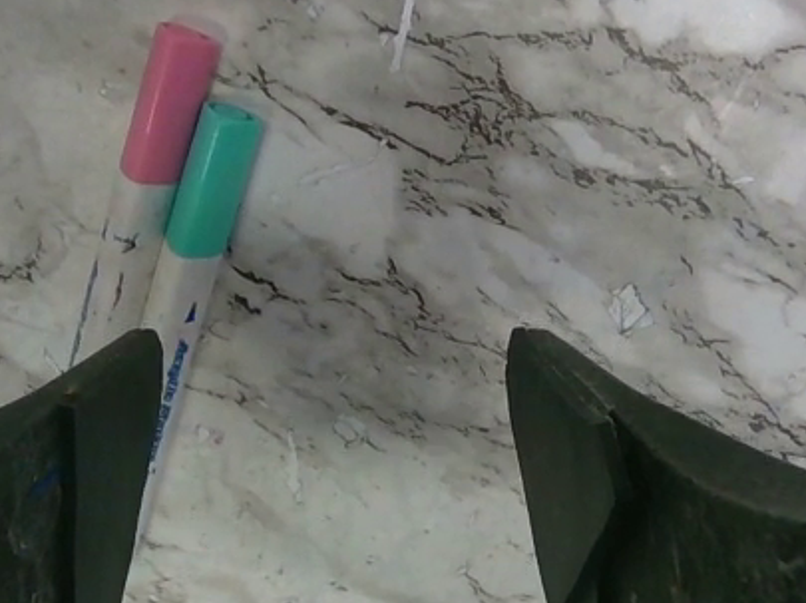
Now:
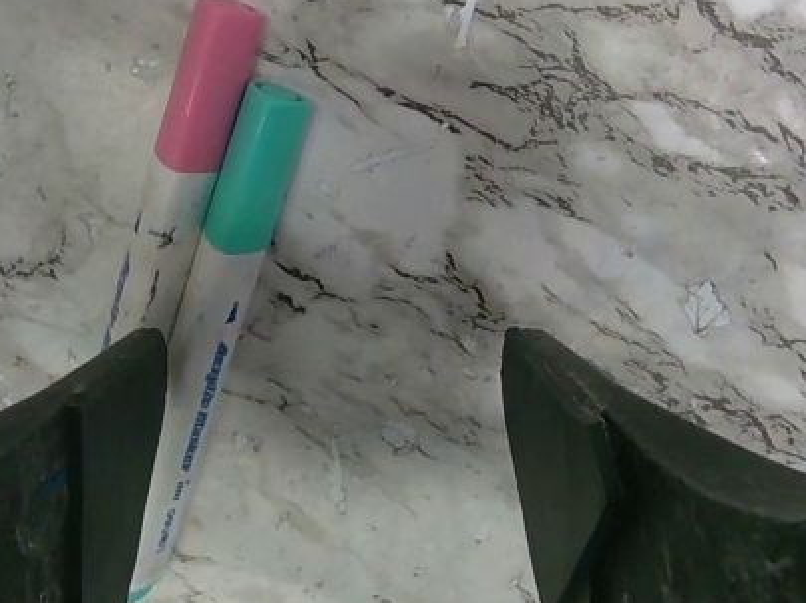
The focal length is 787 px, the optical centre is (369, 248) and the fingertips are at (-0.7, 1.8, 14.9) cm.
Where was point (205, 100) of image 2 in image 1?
[164, 118]
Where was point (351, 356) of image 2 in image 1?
[303, 354]
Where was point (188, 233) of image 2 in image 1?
[150, 240]
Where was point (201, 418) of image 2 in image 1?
[165, 411]
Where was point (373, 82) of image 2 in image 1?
[317, 102]
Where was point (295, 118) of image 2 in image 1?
[247, 135]
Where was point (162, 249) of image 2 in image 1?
[125, 254]
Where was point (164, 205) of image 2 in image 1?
[128, 214]
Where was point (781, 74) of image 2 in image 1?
[687, 95]
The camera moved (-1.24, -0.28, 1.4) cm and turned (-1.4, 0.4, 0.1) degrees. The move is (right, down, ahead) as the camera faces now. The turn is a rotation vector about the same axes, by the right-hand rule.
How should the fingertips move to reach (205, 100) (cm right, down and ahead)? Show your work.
In image 1: (164, 118)
Lens distortion: small
Corrected for the turn = (164, 118) rotated by (1.4, -0.4, -0.1) degrees = (157, 98)
Shift in x = 157 - 205 = -48 px
Pixels from centre = 157 - 369 = -212 px
Depth = (focal length * move right - pixels from centre * move ahead) / shift = (787 * (-1.24) - (-212) * 1.4) / (-48) = (-975.88 - (-296.8)) / (-48) = -679.08 / (-48) = 14.1 cm
Right of the camera = (x - centre x) * depth / focal length = (205 - 369) * 14.1 / 787 = -2.9 cm
Down from the camera = (y - centre y) * depth / focal length = (100 - 248) * 14.1 / 787 = -2.7 cm
From the fingertips = (right, down, depth) - fingertips = (-2.9, -2.7, 14.1) - (-0.7, 1.8, 14.9) = (-2.2, -4.5, -0.8) cm
Is that point where the fingertips would close? no
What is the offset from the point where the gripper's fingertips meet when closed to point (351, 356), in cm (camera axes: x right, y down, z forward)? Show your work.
In image 1: (303, 354)
Lens distortion: small
Corrected for the turn = (303, 354) rotated by (1.4, -0.4, -0.1) degrees = (298, 335)
Shift in x = 298 - 351 = -53 px
Pixels from centre = 298 - 369 = -71 px
Depth = (focal length * move right - pixels from centre * move ahead) / shift = (787 * (-1.24) - (-71) * 1.4) / (-53) = (-975.88 - (-99.4)) / (-53) = -876.48 / (-53) = 16.5 cm
Right of the camera = (x - centre x) * depth / focal length = (351 - 369) * 16.5 / 787 = -0.4 cm
Down from the camera = (y - centre y) * depth / focal length = (356 - 248) * 16.5 / 787 = 2.3 cm
From the fingertips = (right, down, depth) - fingertips = (-0.4, 2.3, 16.5) - (-0.7, 1.8, 14.9) = (0.3, 0.5, 1.6) cm
Is that point where the fingertips would close? maybe
